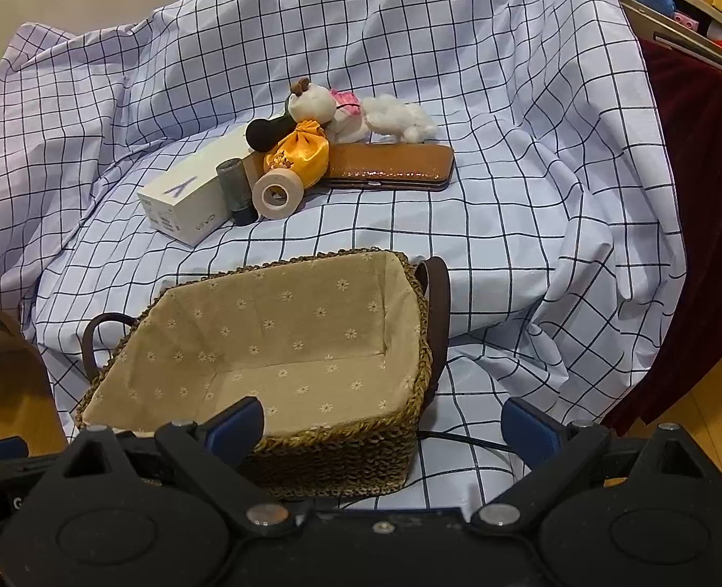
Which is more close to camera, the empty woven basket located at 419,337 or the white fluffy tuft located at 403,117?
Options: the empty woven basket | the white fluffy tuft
the empty woven basket
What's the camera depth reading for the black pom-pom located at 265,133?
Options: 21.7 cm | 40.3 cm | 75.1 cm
40.3 cm
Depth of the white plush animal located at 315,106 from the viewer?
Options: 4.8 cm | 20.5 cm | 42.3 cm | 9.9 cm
42.3 cm
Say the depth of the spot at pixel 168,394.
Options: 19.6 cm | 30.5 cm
30.5 cm
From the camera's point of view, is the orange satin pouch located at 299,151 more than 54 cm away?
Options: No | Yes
No
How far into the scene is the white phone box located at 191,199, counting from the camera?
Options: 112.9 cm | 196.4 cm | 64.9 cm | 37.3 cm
37.3 cm
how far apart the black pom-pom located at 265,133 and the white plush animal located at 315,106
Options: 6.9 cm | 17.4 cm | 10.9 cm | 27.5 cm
6.9 cm
